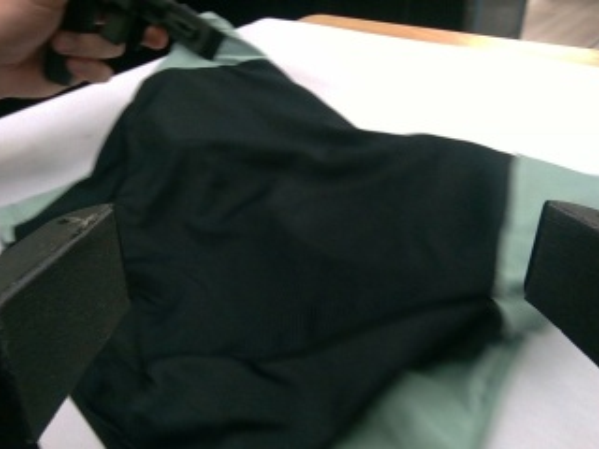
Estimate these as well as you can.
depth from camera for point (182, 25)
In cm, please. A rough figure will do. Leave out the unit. 30
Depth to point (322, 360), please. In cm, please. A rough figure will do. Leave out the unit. 18
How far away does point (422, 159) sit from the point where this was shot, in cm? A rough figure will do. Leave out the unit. 25
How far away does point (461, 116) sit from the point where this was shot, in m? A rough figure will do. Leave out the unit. 0.34
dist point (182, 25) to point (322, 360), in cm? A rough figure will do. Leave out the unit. 26
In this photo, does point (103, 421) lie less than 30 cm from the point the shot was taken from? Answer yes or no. Yes
